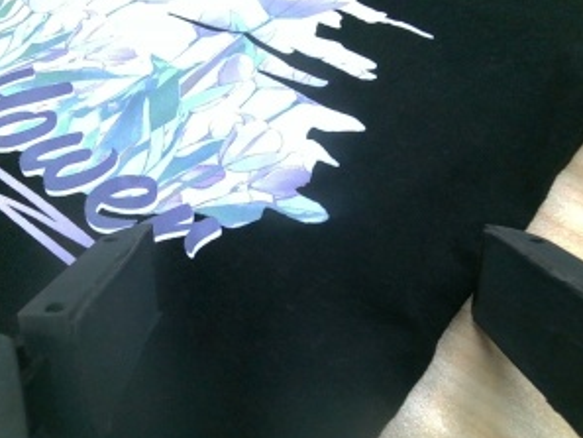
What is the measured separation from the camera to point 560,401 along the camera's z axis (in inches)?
2.66

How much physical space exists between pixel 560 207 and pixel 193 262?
0.098 metres

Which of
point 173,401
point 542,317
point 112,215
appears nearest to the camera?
point 542,317

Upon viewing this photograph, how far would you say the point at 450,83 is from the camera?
13.9 cm

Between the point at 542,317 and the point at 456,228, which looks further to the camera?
the point at 456,228

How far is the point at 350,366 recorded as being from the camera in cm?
9.2

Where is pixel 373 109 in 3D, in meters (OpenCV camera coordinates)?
(0.025, -0.034, 0.133)

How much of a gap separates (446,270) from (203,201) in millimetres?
65

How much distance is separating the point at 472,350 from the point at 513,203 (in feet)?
0.134

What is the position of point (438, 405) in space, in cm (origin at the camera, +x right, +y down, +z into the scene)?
(3.2, 4.0, 9.2)

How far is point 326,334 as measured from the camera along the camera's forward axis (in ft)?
0.316

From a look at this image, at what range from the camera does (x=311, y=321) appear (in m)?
0.098

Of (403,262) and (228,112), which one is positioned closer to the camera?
(403,262)

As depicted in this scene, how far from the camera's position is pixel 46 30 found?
0.497 feet

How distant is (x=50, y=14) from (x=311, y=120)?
4.29 inches

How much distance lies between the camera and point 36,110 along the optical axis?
0.131 metres

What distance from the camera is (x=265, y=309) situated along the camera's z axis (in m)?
0.100

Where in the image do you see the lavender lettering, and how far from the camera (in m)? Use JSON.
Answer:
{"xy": [48, 154], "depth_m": 0.123}
